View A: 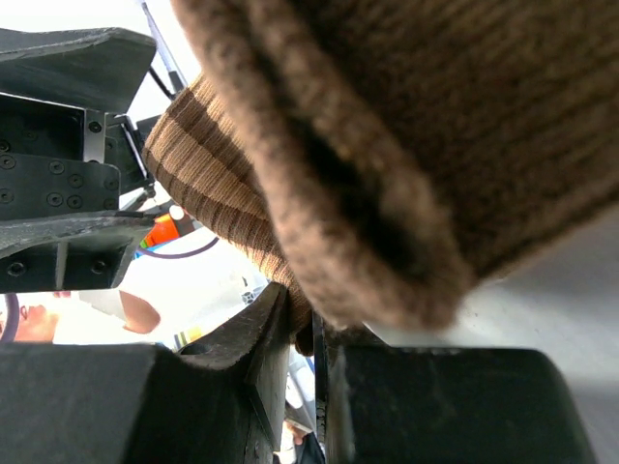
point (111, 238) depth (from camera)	141 millimeters
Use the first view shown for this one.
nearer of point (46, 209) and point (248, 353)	point (248, 353)
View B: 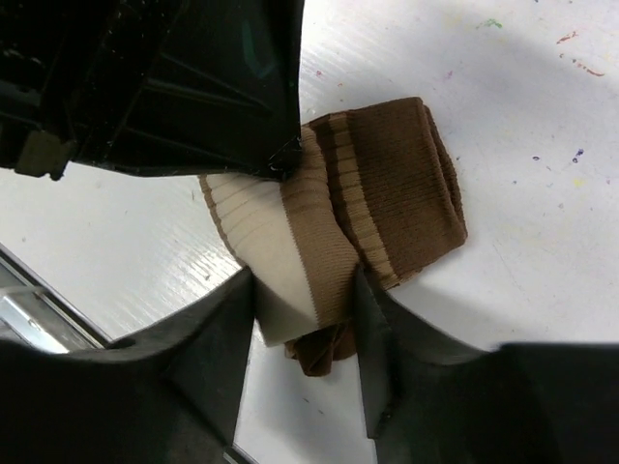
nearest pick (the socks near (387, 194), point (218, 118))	point (218, 118)
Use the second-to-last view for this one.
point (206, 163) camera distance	135 millimeters
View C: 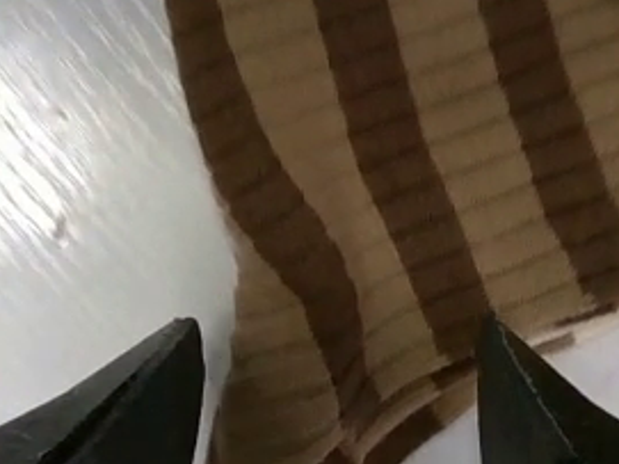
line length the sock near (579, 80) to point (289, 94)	49 millimeters
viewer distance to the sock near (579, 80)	149 millimeters
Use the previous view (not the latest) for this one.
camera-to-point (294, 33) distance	97 millimeters
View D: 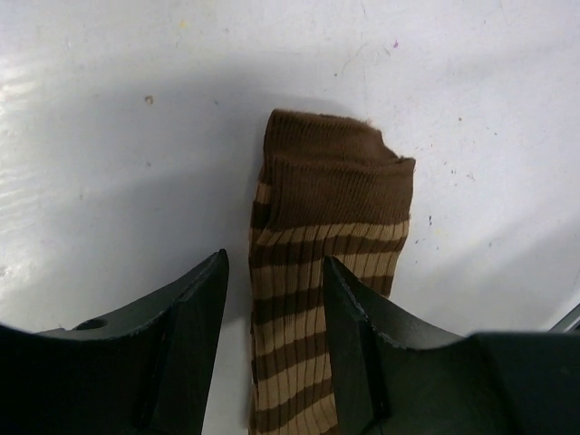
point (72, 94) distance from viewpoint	115 millimeters
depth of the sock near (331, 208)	159 millimeters
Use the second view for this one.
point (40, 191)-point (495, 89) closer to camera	point (495, 89)
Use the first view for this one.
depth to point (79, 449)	29 millimeters
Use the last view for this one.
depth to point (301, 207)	150 millimeters
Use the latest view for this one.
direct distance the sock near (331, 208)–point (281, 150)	34 millimeters
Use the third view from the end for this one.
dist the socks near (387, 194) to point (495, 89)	69 millimeters
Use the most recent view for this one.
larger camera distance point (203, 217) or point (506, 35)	point (506, 35)
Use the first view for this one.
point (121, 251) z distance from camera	164 millimeters
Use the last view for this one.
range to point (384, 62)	175 millimeters
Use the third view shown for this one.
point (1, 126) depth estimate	160 millimeters
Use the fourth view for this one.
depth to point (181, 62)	129 millimeters
